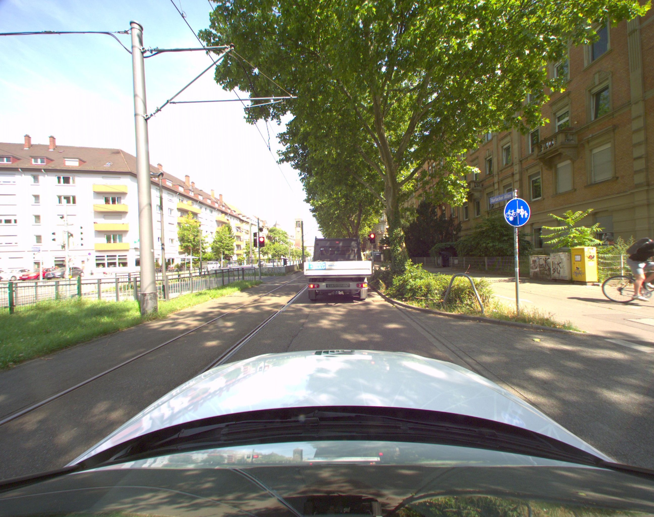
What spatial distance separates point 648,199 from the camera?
38.5 feet

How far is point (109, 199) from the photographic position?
37226mm

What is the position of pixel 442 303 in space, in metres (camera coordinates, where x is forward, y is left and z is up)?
(6.42, -2.90, -1.19)

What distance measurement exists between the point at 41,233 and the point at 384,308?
5209cm

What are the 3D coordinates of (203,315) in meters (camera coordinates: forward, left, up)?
(6.81, 3.55, -1.59)

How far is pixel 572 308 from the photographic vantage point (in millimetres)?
5976

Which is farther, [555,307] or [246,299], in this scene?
[246,299]

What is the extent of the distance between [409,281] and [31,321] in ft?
32.6

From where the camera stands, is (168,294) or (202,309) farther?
(168,294)

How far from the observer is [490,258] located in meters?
16.2

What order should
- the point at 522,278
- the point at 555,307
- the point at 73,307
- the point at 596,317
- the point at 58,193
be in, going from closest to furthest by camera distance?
the point at 596,317, the point at 555,307, the point at 73,307, the point at 522,278, the point at 58,193

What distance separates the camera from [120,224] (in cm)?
3666

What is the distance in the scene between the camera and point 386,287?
34.6 feet

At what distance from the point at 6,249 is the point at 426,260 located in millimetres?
57553

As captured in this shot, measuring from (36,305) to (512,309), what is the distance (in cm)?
1441

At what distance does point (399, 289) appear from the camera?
8.49 meters

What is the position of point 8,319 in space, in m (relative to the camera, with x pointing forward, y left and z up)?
(6.25, 8.25, -1.58)

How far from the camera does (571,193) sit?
15.7 metres

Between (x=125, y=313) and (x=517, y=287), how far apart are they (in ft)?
42.9

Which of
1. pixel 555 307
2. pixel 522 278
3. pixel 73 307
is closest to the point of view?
pixel 555 307

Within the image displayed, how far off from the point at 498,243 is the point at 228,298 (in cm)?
1449

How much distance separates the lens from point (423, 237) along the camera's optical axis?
25.6m
